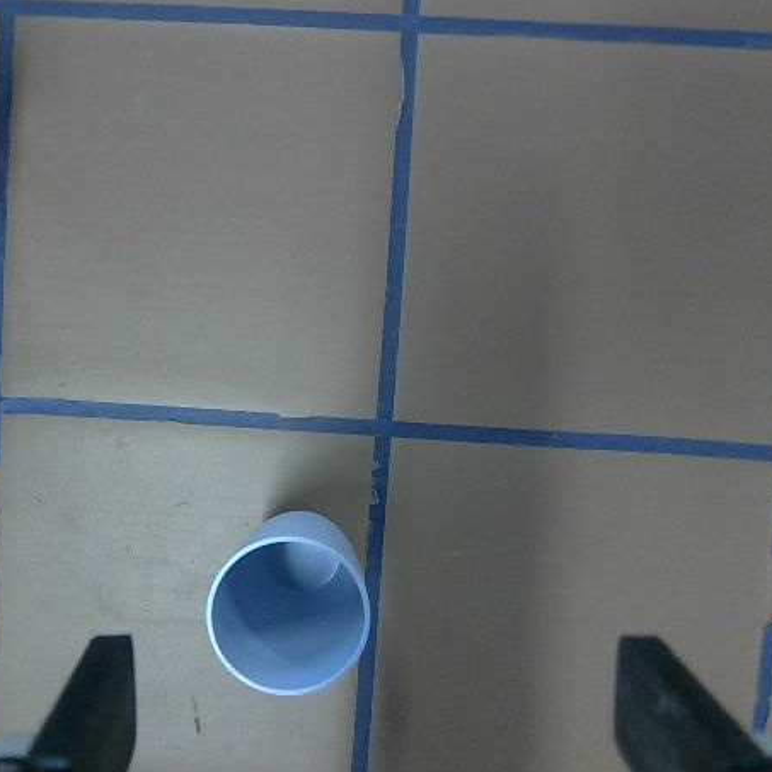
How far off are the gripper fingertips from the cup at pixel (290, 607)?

0.320 m

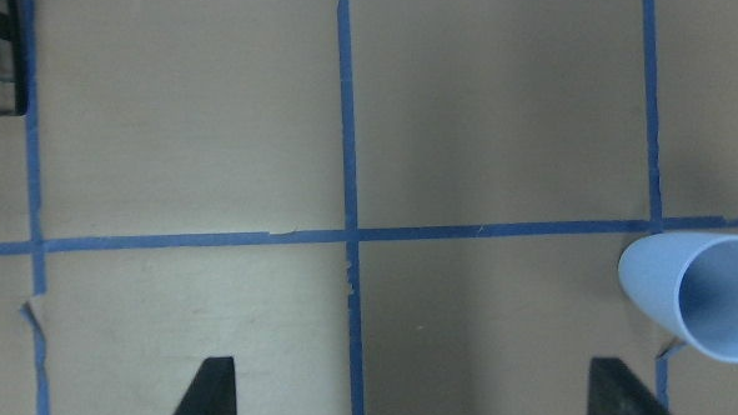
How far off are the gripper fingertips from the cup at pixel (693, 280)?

0.379 m

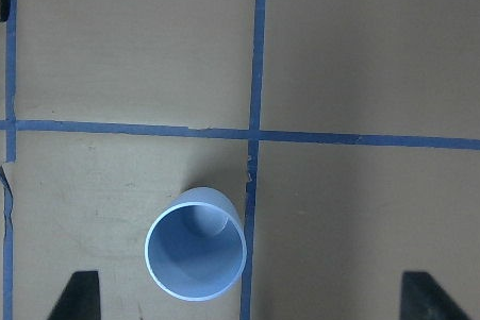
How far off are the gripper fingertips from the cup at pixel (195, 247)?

0.321 m

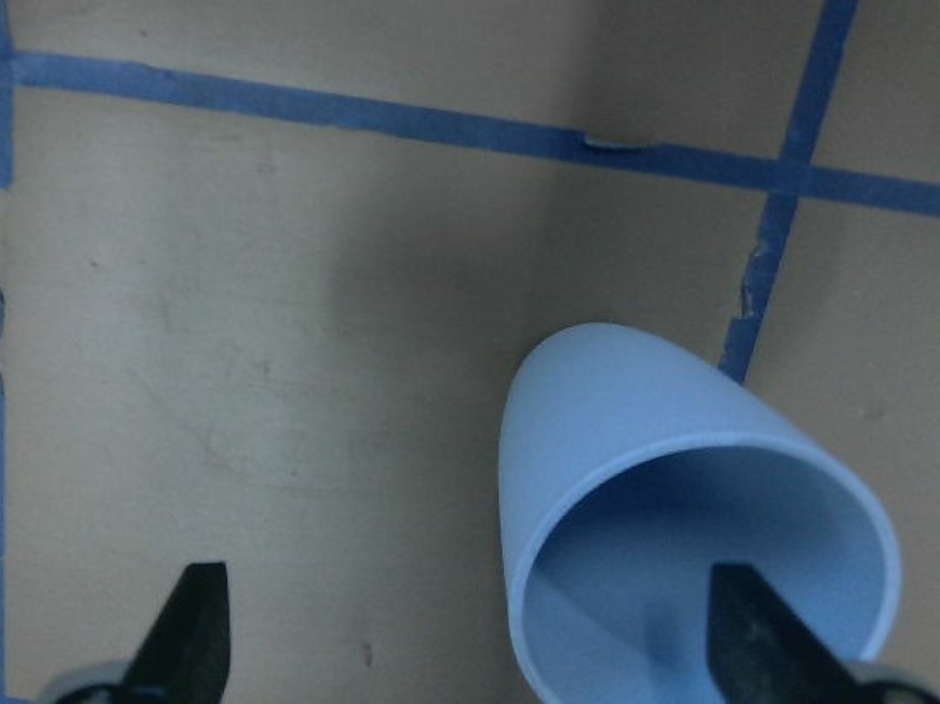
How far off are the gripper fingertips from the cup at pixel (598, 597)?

0.073 m

